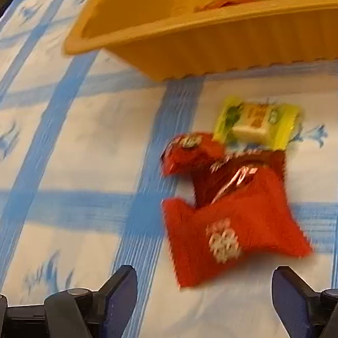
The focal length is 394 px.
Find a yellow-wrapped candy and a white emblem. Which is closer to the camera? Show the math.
Yellow-wrapped candy: at (256, 125), depth ≈ 21.7 cm
White emblem: at (231, 239), depth ≈ 17.6 cm
Comparison: 17.6 < 21.7
Closer: white emblem
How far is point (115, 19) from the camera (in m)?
0.26
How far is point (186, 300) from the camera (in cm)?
19.4
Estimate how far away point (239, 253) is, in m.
0.18
